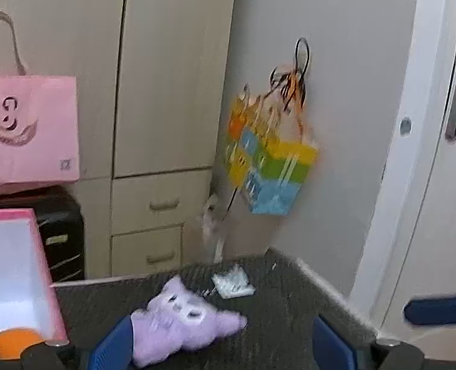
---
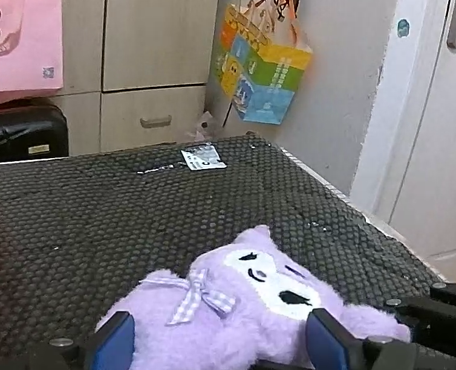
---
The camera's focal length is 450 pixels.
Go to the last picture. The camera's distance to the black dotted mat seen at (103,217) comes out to 0.379 m.
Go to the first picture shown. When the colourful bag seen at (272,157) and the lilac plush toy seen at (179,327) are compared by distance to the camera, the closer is the lilac plush toy.
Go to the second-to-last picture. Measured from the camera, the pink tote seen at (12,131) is 0.940 m away.
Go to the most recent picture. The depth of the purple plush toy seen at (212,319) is 0.151 m.
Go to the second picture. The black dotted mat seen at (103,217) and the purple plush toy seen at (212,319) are 0.251 m apart.
